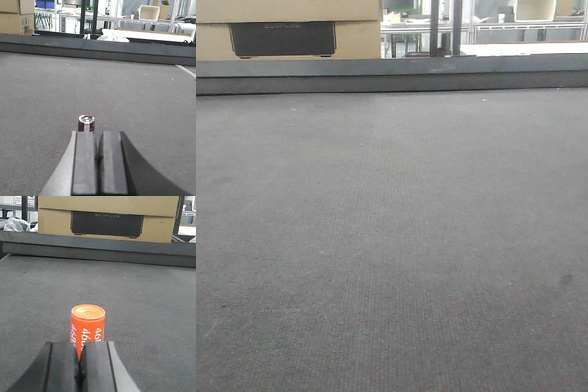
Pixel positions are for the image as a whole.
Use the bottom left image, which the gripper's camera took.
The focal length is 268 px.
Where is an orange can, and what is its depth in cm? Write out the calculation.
Position in the image: (88, 328)
Endpoints: (70, 330), (104, 331)
Size in the image = √((104 − 70)² + (331 − 330)²) = 34 px
Physical size ≈ 4.4 cm
Depth = focal length × physical size / size in the image = 268 × 4.4 / 34 = 34.7 cm
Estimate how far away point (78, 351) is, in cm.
35.9
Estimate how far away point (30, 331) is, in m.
0.45
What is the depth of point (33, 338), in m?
0.43
